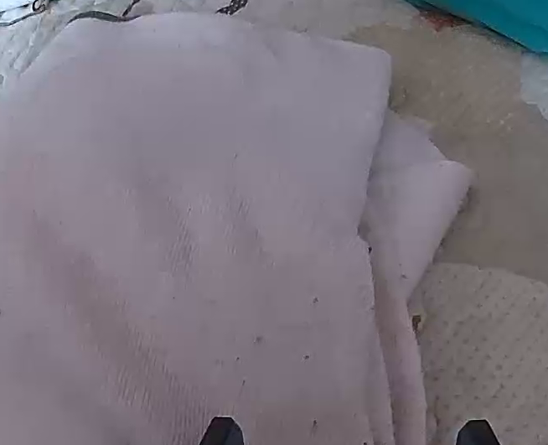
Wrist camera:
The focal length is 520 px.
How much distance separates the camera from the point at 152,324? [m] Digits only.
0.14
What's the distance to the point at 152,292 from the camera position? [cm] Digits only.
15
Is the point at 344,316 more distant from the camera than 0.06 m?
Yes
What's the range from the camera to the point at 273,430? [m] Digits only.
0.12
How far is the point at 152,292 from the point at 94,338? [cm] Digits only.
2
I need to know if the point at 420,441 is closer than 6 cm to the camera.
No
